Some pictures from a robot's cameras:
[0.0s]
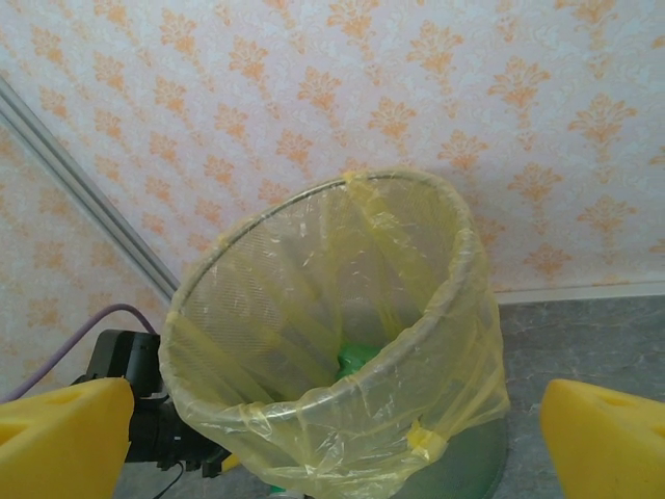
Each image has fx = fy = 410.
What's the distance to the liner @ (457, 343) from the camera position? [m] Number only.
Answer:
0.228
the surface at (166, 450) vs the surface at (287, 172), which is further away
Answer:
surface at (287, 172)
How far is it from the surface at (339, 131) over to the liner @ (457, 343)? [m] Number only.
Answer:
0.362
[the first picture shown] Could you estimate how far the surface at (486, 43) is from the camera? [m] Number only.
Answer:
0.406
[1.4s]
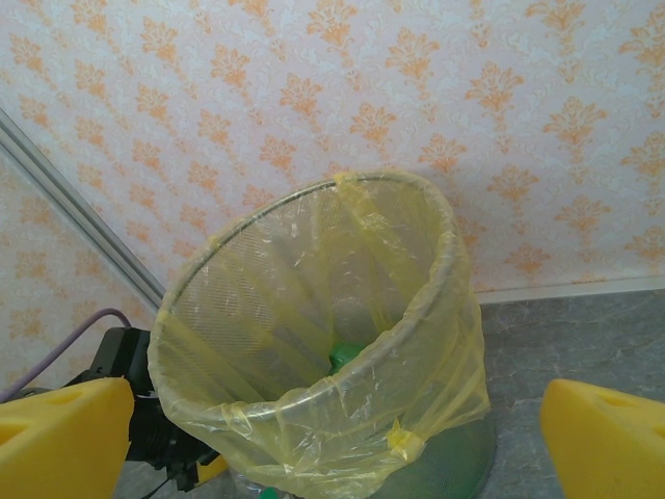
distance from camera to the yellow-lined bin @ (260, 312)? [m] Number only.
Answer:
0.443
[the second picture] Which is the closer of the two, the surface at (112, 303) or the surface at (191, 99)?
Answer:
surface at (191, 99)
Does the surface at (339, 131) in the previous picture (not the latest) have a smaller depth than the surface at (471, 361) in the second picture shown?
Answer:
no
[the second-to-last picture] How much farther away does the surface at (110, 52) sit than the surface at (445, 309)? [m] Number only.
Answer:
0.313
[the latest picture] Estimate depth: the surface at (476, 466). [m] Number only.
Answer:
0.390
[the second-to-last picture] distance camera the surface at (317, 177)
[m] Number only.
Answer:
0.579
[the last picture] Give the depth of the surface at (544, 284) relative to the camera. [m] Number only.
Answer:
0.578
